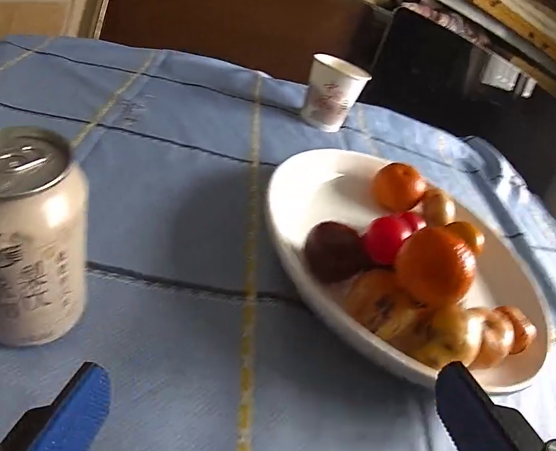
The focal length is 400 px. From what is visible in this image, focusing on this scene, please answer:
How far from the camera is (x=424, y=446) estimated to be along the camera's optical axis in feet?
0.626

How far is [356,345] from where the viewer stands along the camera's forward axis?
210 mm

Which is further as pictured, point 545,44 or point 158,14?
point 545,44

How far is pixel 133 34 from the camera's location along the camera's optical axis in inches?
43.28

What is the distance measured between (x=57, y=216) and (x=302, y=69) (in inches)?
48.26

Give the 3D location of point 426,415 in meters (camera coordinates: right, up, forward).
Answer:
(0.090, -0.112, 0.209)

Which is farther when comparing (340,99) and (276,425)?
(340,99)

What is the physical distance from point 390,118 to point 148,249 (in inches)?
19.20

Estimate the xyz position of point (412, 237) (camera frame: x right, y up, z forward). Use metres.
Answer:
(0.072, -0.006, 0.206)

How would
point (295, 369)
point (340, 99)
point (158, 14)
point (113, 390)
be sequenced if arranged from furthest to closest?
1. point (158, 14)
2. point (340, 99)
3. point (295, 369)
4. point (113, 390)

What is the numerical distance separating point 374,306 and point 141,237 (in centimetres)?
15.0

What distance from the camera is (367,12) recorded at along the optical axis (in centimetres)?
115.2

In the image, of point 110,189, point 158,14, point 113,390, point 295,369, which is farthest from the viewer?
point 158,14

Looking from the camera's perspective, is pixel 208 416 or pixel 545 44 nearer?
pixel 208 416

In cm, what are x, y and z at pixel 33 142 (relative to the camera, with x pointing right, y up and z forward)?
(-10.2, 3.7, 14.3)

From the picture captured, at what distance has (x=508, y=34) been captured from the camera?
3.973 feet

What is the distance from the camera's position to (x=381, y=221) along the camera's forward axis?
9.34 inches

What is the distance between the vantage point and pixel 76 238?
15.1 cm

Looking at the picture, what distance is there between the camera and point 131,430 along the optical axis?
0.153 meters

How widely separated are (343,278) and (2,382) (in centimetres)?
20.2

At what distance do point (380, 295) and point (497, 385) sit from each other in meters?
0.105

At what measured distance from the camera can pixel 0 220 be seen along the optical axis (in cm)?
11.7

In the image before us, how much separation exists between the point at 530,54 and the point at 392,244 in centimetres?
153.6
